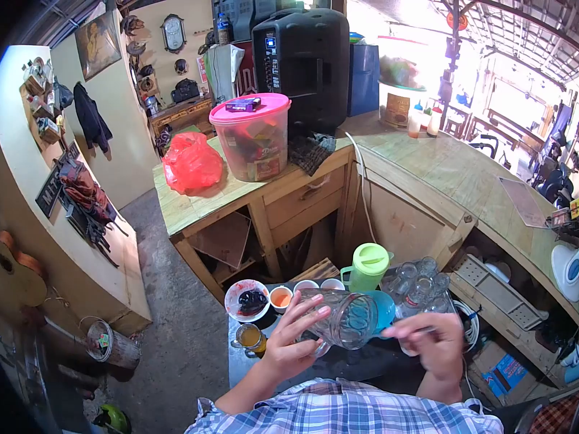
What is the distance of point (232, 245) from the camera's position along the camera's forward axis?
34.19 inches

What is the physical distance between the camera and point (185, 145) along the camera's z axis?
0.797 metres

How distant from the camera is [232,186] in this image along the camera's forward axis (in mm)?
741

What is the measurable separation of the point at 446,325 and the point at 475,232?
884 mm

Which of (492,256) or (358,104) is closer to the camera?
(492,256)

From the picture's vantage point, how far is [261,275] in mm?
1031

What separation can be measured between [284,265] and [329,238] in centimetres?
36.8

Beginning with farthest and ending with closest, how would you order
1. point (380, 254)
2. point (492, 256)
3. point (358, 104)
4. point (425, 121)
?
point (358, 104) → point (425, 121) → point (492, 256) → point (380, 254)

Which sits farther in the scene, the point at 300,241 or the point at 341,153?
the point at 300,241

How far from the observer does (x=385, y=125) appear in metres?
1.002

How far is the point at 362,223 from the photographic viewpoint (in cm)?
111.8

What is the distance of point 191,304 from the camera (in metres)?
1.581

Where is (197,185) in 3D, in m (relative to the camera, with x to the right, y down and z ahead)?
(-0.334, -0.112, 0.757)

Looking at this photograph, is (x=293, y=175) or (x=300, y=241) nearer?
(x=293, y=175)

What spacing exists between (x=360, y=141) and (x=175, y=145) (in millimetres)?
773

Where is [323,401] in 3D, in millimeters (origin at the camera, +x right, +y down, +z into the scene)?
(41, 268, 237)

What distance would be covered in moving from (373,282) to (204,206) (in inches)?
22.75

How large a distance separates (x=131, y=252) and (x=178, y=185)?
5.705 feet

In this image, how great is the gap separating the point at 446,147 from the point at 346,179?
0.537 m

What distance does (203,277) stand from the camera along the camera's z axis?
2.511ft

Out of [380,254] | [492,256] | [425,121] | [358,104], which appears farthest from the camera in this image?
[358,104]

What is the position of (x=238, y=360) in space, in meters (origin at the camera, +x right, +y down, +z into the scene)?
(-0.177, 0.472, 0.615)

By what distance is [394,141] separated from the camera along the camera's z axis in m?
0.884
